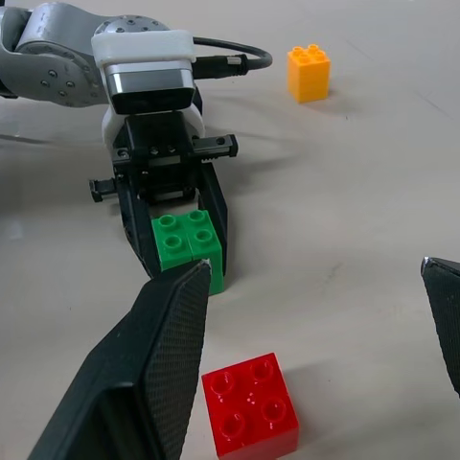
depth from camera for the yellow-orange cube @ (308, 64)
336 mm.

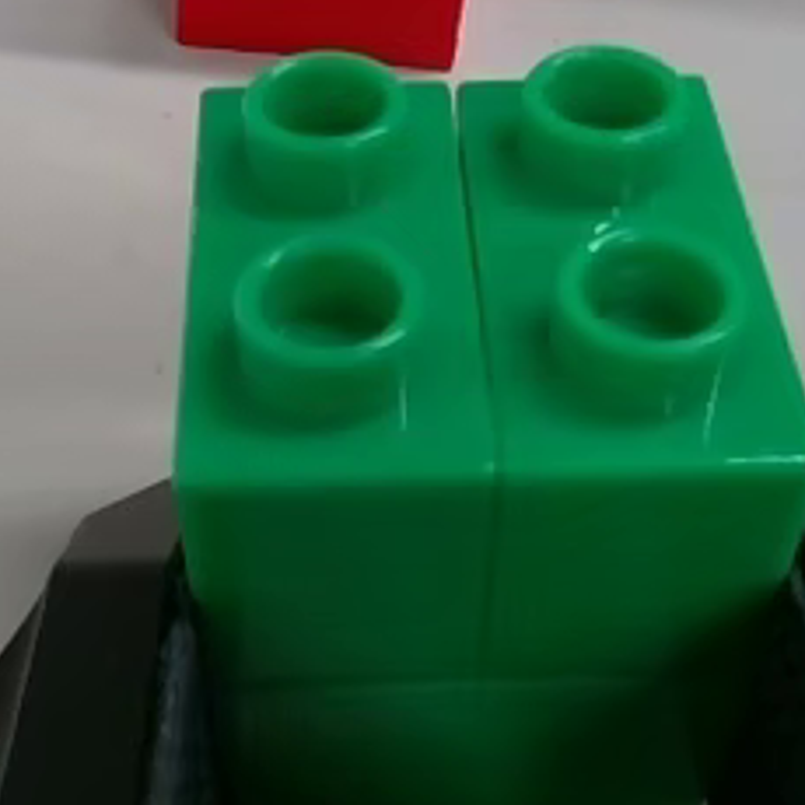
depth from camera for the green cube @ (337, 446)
71 mm.

